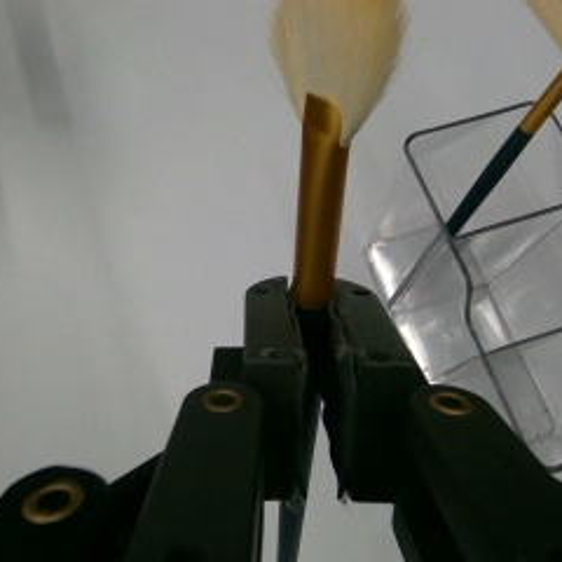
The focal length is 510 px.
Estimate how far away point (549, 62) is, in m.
0.333
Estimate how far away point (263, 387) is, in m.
0.078
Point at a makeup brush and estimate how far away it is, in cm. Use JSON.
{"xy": [336, 36], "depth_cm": 8.0}
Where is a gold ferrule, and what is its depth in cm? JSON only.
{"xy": [321, 153], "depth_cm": 8.6}
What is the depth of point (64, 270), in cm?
29.0
